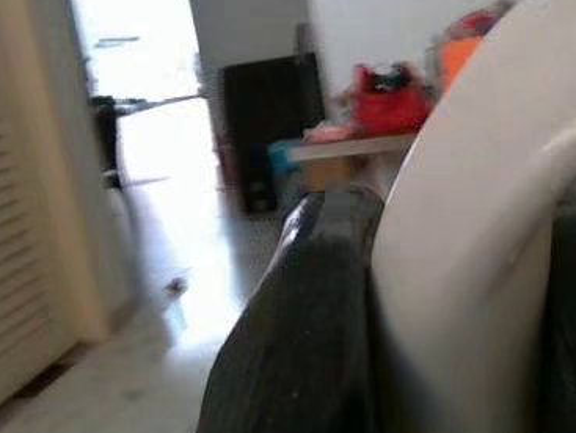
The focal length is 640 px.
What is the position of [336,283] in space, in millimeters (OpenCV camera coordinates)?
(5, 7, 66)

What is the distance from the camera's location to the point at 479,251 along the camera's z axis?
0.059 metres

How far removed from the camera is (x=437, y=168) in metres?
0.066

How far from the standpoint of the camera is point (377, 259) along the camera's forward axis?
7.0cm

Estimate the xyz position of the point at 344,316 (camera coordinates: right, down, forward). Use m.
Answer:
(0.006, 0.010, 0.063)

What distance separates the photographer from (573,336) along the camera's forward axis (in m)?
0.059

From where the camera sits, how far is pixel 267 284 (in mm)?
69

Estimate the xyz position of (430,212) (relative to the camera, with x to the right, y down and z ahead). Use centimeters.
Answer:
(1.5, 0.0, 6.4)

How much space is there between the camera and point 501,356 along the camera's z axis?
6.4 cm

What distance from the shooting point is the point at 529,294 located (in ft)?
0.204

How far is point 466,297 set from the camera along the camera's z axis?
61mm

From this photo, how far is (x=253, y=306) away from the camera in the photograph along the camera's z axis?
68 mm
